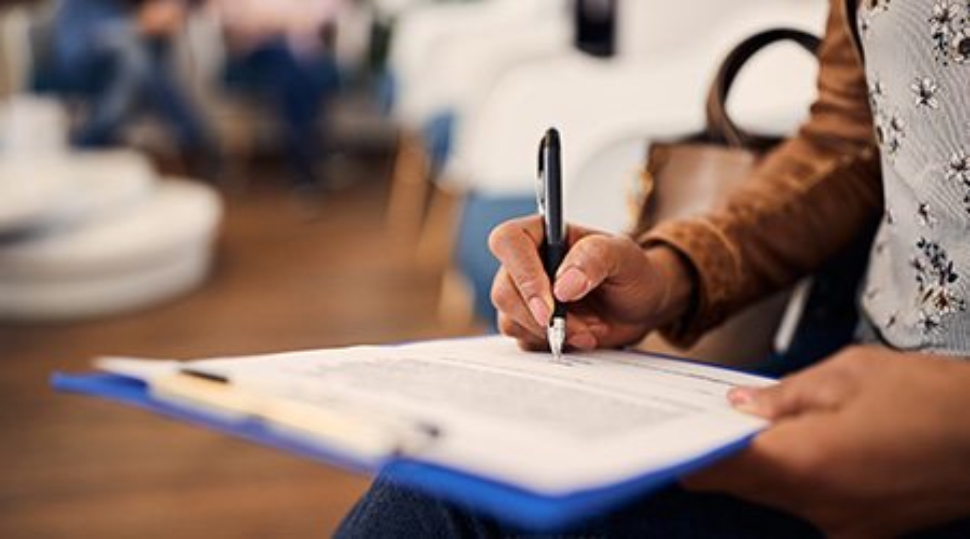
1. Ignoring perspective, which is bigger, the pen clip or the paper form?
The paper form.
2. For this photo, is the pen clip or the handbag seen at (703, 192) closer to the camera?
The pen clip.
